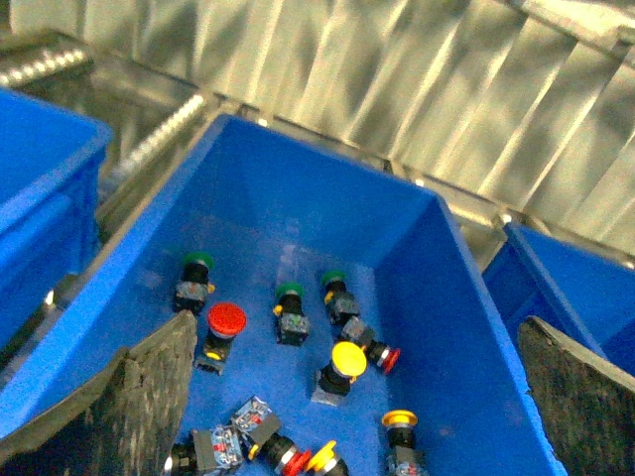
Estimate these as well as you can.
Distance between end-effector fingertips and the yellow button at 349,359? Tell me briefly.
Roughly 34.3 cm.
how much to nudge the hand left or right for the red button at 225,317
Tell me briefly.
I'd say 10.5 cm to the left.
